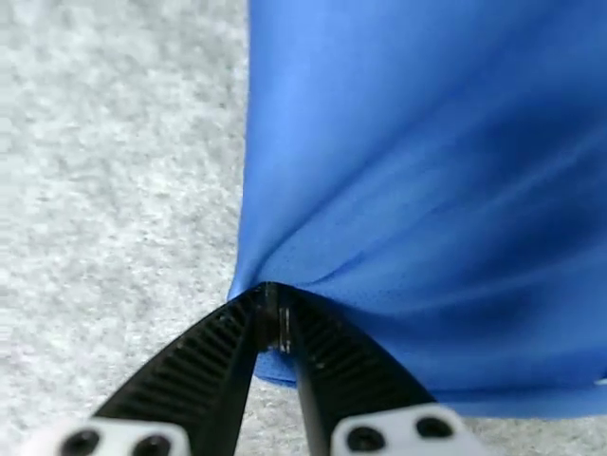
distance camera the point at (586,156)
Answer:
I'd estimate 3.9 inches.
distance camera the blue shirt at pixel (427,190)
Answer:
I'd estimate 4.2 inches.
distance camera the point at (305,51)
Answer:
I'd estimate 3.5 inches.
